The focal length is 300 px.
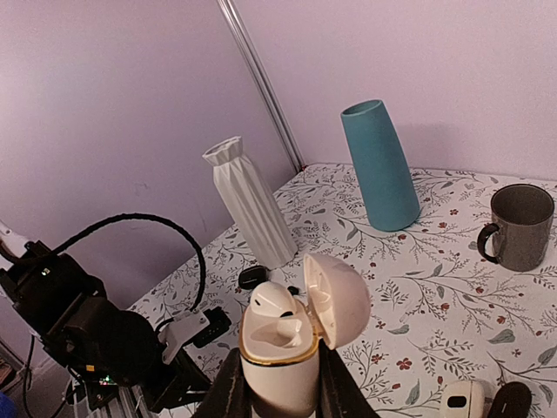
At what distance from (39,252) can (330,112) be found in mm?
695

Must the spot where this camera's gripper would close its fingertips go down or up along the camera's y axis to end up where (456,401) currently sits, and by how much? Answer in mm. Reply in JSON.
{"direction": "down", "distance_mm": 131}

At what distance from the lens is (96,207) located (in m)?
0.62

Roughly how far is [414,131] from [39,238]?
2.921 ft

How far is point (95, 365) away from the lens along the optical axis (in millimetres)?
201

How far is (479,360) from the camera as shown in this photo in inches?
9.54

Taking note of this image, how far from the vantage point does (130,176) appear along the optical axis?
66.2cm

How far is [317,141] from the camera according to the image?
2.772ft

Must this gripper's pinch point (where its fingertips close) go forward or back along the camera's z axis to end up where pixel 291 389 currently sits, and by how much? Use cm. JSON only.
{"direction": "back", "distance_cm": 2.8}

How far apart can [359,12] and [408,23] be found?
109 mm

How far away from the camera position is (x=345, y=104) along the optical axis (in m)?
0.69

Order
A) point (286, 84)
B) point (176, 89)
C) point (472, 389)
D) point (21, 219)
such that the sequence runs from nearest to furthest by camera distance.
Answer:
point (472, 389), point (21, 219), point (176, 89), point (286, 84)

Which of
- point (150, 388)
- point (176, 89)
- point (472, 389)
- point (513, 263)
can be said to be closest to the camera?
point (472, 389)

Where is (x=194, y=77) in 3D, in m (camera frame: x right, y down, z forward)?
(-0.227, -0.346, 0.723)

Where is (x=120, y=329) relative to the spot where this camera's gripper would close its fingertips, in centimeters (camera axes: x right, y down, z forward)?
(-13.2, 4.8, 11.4)

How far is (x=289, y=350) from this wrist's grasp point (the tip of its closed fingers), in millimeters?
29

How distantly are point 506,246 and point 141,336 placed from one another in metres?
0.41

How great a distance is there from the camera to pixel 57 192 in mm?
555

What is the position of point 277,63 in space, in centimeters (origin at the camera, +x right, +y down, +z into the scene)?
(-0.6, -40.2, 76.3)

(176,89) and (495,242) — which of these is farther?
(176,89)

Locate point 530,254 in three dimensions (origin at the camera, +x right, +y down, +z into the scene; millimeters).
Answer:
(313, 59, 275)

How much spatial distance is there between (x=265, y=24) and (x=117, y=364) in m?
0.81

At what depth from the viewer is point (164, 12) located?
633 mm

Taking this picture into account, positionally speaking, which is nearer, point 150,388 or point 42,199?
point 150,388

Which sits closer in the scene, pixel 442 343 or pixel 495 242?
pixel 442 343

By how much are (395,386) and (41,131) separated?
802mm

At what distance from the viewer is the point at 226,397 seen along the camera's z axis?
0.06 m
